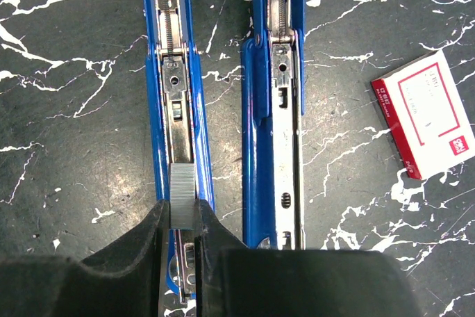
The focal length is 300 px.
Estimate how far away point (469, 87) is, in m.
0.190
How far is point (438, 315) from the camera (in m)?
0.207
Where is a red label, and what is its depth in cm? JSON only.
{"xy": [457, 144], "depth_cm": 18.2}
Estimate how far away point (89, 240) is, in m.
0.192
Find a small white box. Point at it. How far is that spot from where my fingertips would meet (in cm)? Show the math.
Where the fingertips would meet: at (181, 205), depth ≈ 14.9 cm
Small white box: at (417, 93), depth ≈ 17.7 cm
Ahead = object depth − fingertip depth = 17.7 − 14.9 = 2.8 cm
Right of the fingertips ≈ 13.8 cm
Down from the fingertips ≈ -6.3 cm
Straight-line distance = √(ahead² + right² + down²) = √(2.8² + 13.8² + (-6.3)²) = 15.4 cm
